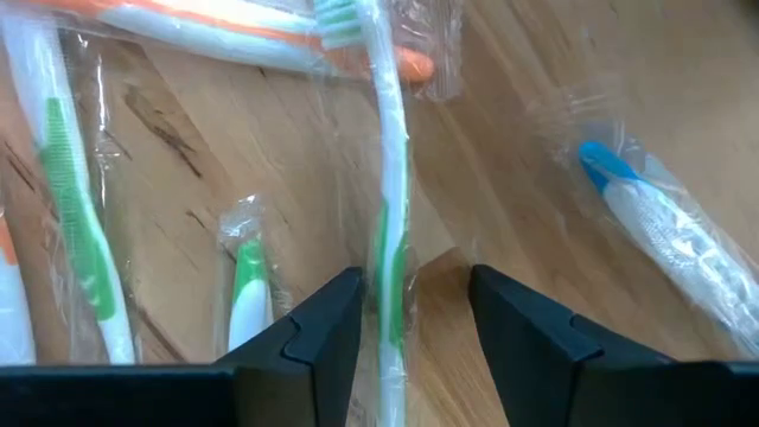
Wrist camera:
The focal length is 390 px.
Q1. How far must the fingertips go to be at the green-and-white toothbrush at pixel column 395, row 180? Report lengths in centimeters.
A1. 3.0 cm

